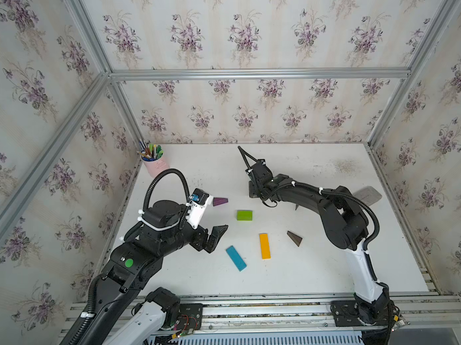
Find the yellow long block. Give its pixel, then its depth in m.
(263, 237), 0.907 m
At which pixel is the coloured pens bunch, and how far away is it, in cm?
(148, 152), 104.1 cm
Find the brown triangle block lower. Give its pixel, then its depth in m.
(297, 240), 0.882 m
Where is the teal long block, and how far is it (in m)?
(231, 250), 0.871 m
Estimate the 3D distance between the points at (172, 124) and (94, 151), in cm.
36.8
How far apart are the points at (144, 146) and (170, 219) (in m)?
0.646
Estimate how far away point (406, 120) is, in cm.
103.2
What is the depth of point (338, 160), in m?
1.164
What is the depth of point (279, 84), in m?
1.042
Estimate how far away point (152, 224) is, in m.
0.475
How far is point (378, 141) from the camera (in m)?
1.230
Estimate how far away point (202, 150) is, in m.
1.228
